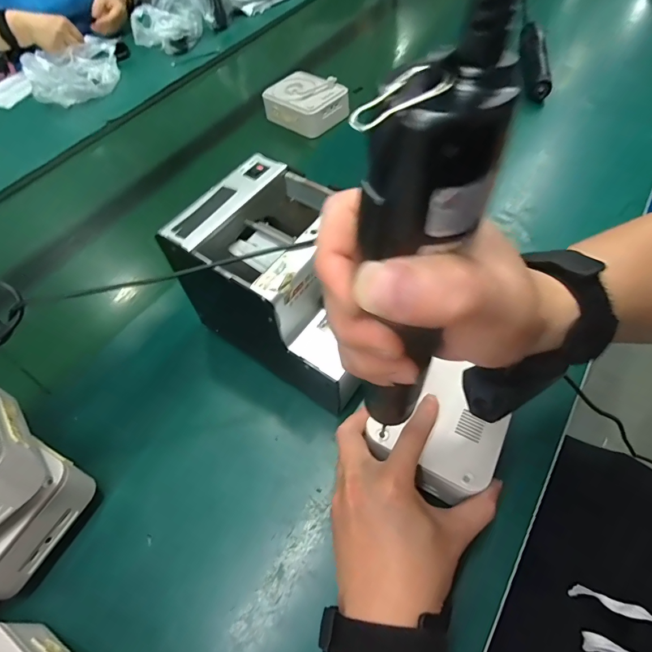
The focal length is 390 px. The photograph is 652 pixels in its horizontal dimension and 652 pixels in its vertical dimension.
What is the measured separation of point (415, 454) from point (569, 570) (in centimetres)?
27.9

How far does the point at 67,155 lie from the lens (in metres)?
0.69

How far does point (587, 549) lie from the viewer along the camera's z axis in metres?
0.41

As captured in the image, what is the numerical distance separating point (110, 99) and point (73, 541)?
0.83 m

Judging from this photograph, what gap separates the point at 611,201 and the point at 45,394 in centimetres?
72.1

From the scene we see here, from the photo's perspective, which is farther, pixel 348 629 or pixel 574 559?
pixel 574 559

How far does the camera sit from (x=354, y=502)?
0.860 ft

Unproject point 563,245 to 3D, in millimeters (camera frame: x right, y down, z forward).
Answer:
(288, -98, 477)

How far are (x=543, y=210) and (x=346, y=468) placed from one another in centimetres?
43.0

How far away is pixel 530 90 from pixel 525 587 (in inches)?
27.22

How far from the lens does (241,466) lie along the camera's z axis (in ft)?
1.17

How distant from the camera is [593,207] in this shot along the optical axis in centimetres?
51.1

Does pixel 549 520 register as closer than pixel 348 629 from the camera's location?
No

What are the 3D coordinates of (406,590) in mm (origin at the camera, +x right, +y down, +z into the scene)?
(47, 154, 231)

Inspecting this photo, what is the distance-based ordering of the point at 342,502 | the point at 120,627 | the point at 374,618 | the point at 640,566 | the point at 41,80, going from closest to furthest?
the point at 374,618, the point at 342,502, the point at 120,627, the point at 640,566, the point at 41,80

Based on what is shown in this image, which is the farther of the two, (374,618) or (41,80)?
(41,80)

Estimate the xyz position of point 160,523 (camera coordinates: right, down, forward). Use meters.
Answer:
(-0.142, 0.169, 0.338)

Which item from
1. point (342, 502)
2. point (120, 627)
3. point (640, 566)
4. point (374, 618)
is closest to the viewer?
point (374, 618)

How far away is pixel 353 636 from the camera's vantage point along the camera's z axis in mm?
235

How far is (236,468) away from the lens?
0.35m

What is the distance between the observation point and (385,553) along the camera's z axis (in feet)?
0.78

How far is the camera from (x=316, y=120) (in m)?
0.63

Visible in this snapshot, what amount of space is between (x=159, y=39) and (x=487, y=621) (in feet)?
3.66
